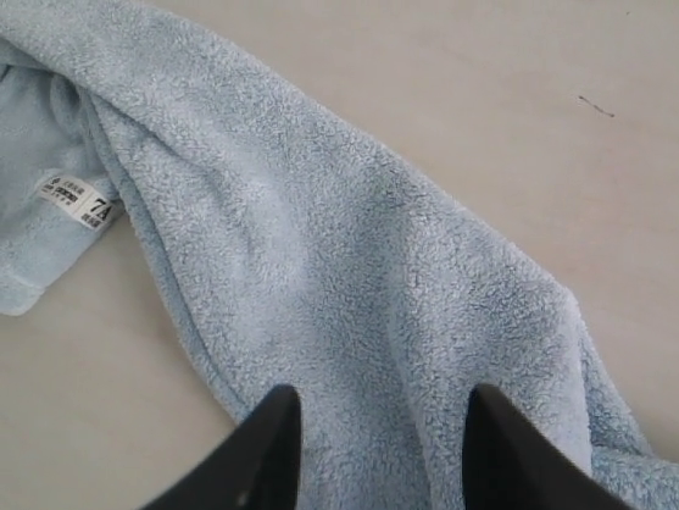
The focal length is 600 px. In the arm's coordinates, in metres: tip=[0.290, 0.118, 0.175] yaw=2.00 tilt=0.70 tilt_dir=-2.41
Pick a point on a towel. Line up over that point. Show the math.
Towel: pixel (315, 267)
Spot straight below the gripper: (469, 446)
Gap right in the image ~ -0.074 m
Gap up in the image ~ 0.087 m
Image right, in the arm's axes = (cos(yaw), sin(yaw)) = (cos(2.00), sin(2.00)) = (-0.416, 0.909)
Image up, in the arm's axes = (-sin(yaw), cos(yaw)) = (-0.909, -0.416)
Move = gap right * image right + gap up * image up = -0.074 * (-0.416, 0.909) + 0.087 * (-0.909, -0.416) = (-0.048, -0.103) m
Target = tip + move = (0.290, 0.118) + (-0.048, -0.103) = (0.242, 0.015) m
Distance to move = sqrt((-0.048)**2 + (-0.103)**2) = 0.114 m
Lined up already (within 0.02 m)? 0.114 >= 0.02, so no
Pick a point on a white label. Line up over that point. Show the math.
White label: pixel (71, 194)
Spot straight below the gripper: (469, 446)
Gap right in the image ~ -0.216 m
Gap up in the image ~ 0.134 m
Image right, in the arm's axes = (cos(yaw), sin(yaw)) = (cos(2.00), sin(2.00)) = (-0.416, 0.909)
Image up, in the arm's axes = (-sin(yaw), cos(yaw)) = (-0.909, -0.416)
Move = gap right * image right + gap up * image up = -0.216 * (-0.416, 0.909) + 0.134 * (-0.909, -0.416) = (-0.032, -0.252) m
Target = tip + move = (0.290, 0.118) + (-0.032, -0.252) = (0.258, -0.134) m
Distance to move = sqrt((-0.032)**2 + (-0.252)**2) = 0.254 m
Lined up already (within 0.02 m)? 0.254 >= 0.02, so no
